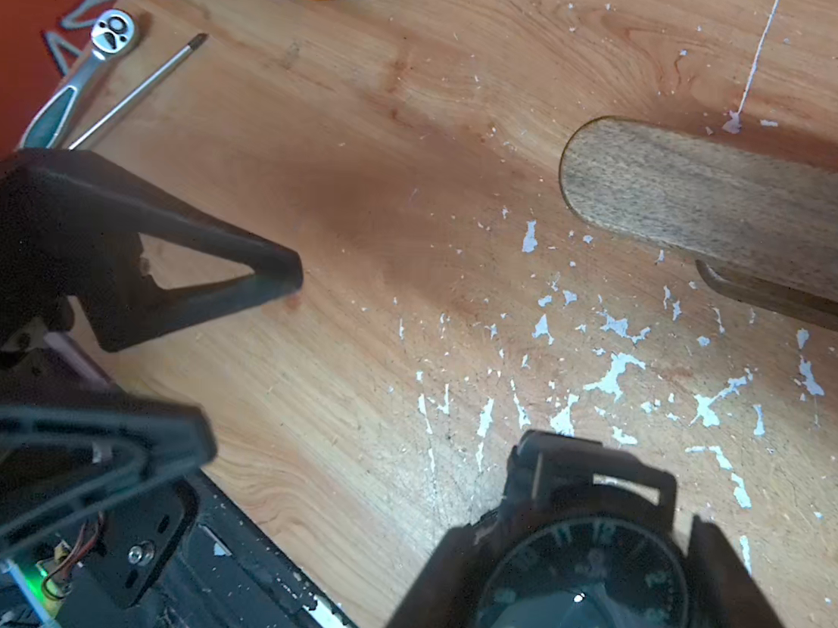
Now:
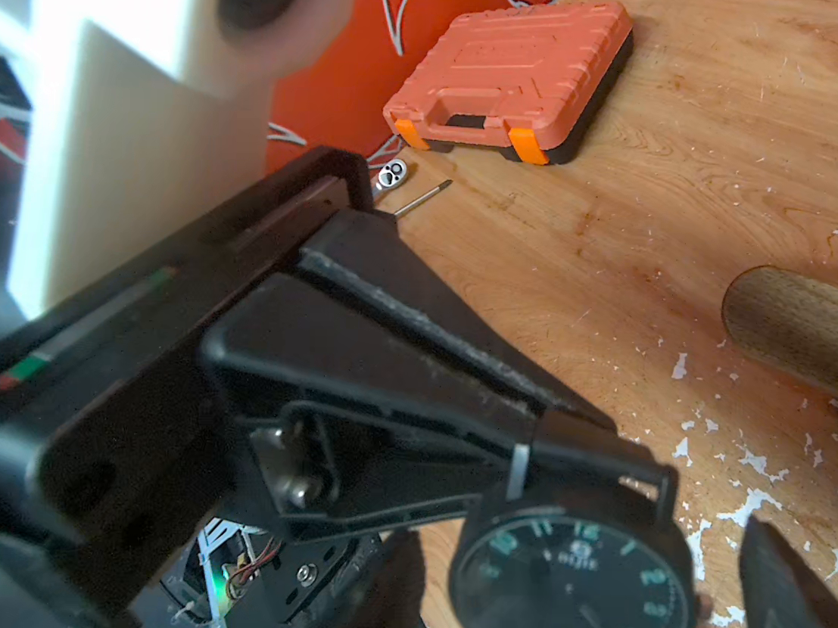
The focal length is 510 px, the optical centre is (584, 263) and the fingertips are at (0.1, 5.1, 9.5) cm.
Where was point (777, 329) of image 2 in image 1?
[621, 195]
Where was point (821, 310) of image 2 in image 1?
[668, 165]
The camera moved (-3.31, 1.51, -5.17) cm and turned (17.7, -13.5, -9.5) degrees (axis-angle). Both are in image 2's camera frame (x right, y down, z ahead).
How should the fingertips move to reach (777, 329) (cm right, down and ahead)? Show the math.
Match in image 1: (621, 195)
Lens distortion: small, but non-square pixels can throw off triangulation
Estimated depth ≈ 26.6 cm
Right of the camera ≈ 10.1 cm
Down from the camera ≈ 3.2 cm
From the fingertips = (right, down, depth) - fingertips = (10.1, 3.2, 26.6) - (0.1, 5.1, 9.5) = (10.0, -1.9, 17.1) cm
Between the fingers? no
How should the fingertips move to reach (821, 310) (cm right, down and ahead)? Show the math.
Match in image 1: (668, 165)
Lens distortion: small, but non-square pixels can throw off triangulation
Estimated depth ≈ 25.9 cm
Right of the camera ≈ 12.1 cm
Down from the camera ≈ 2.2 cm
From the fingertips = (right, down, depth) - fingertips = (12.1, 2.2, 25.9) - (0.1, 5.1, 9.5) = (12.0, -2.9, 16.4) cm
Between the fingers? no
